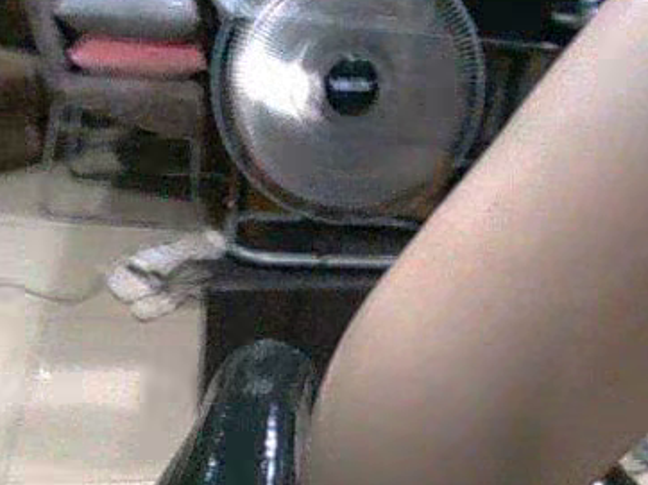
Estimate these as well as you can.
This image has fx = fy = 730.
camera-to-surface at (x=380, y=315) distance: 6 centimetres.
camera-to-surface at (x=333, y=108) distance: 115 centimetres.
sensor-to-surface at (x=219, y=323) distance: 114 centimetres.
depth reading for the surface at (x=371, y=68): 114 centimetres.
measured depth of the surface at (x=321, y=47): 115 centimetres.
